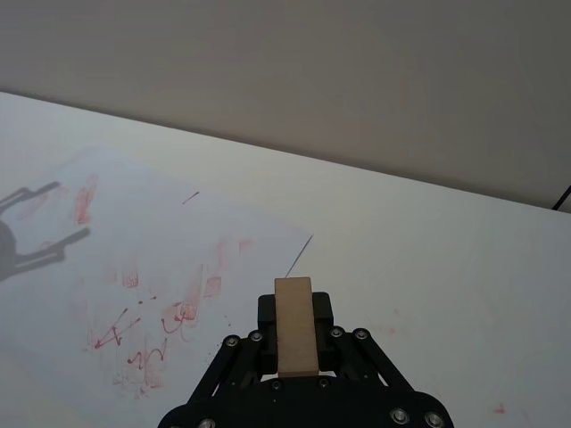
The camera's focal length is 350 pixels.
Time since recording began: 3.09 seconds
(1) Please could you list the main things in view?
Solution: Black gripper, light brown block, marked white sheet, white surface, wall
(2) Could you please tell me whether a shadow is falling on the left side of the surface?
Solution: Yes, there is.
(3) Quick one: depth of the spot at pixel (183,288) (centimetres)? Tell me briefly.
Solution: The spot at pixel (183,288) sits about 28.9 cm away.
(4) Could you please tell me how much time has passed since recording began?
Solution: It has been 3.09 seconds since recording began.
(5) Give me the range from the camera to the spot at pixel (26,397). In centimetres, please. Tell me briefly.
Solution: It's roughly 23.3 cm from the lens.
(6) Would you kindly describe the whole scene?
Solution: A black gripper holds a light brown rectangular block above a white surface. A white sheet with scattered red marks and smudges lies on the left, with a shadow falling across its edge. A plain greyish wall runs along the back.
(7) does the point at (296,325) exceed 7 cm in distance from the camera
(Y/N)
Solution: Y
